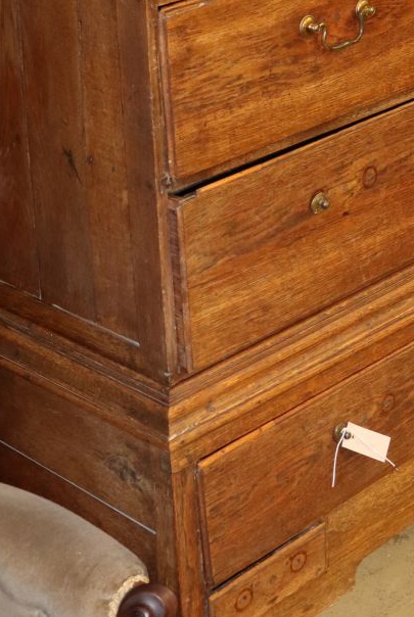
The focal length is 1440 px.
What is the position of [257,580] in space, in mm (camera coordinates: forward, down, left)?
(2043, 381, -71)

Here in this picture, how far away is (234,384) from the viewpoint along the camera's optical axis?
76.1 inches

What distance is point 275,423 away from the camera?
199 centimetres

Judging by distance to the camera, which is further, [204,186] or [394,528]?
[394,528]

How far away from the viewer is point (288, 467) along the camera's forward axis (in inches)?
80.0

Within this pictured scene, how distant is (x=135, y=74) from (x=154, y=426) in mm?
464

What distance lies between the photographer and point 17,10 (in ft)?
6.12

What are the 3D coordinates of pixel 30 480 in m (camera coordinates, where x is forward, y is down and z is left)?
(2.17, 0.25, 0.26)

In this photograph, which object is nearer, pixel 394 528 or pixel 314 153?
pixel 314 153

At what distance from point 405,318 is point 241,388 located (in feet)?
1.07

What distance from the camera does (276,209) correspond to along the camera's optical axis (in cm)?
191

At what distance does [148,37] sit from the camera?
169 centimetres

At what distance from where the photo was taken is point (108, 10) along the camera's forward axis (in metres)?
1.73

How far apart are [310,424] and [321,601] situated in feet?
1.01

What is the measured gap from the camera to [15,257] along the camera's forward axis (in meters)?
2.07

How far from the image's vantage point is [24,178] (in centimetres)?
199

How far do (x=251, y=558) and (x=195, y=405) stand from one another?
0.89ft

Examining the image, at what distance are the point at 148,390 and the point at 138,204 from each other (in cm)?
25

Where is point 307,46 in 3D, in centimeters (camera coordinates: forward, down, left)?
(186, -34, -13)

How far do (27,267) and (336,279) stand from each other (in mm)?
439
